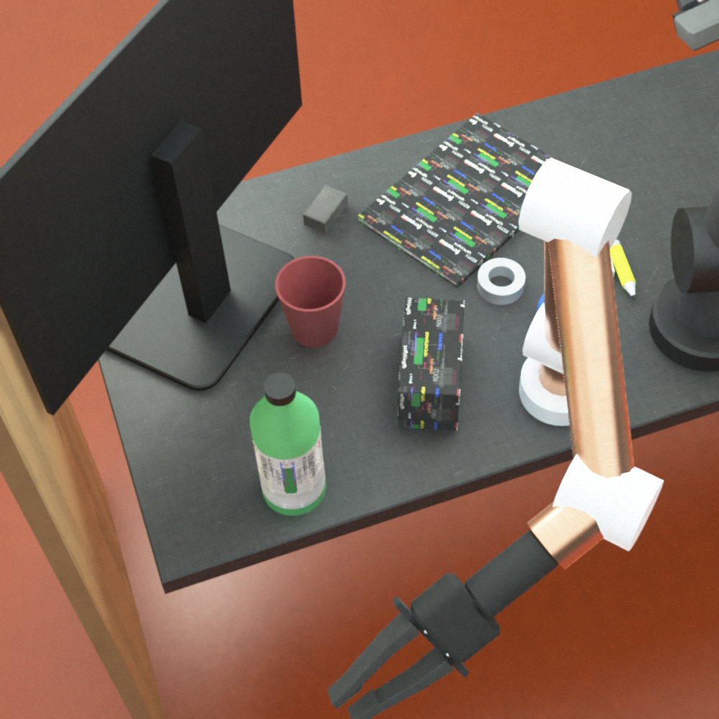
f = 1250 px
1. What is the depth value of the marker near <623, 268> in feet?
approximately 4.9 ft
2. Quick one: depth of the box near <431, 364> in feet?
approximately 4.4 ft
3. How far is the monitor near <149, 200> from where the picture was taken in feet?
approximately 4.2 ft
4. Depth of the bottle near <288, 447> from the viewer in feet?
approximately 4.0 ft
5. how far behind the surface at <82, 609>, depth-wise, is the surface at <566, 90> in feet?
approximately 4.3 ft
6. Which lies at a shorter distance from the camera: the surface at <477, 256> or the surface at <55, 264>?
the surface at <55, 264>
